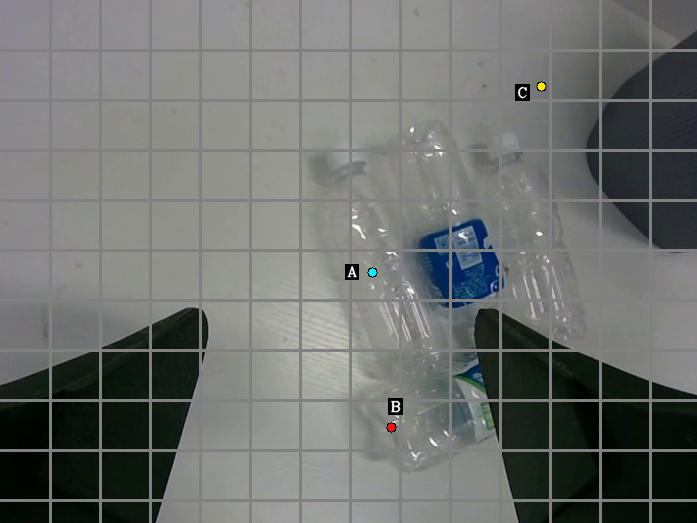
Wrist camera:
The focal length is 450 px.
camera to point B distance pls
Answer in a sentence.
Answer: The camera's distance to point B comes out to 364 mm.
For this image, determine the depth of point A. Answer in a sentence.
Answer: Point A is at a depth of 415 mm.
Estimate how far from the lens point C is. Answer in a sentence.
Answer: Point C has a depth from the camera of 517 mm.
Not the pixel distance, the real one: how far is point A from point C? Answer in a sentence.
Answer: Point C lies at a distance from point A of about 313 mm.
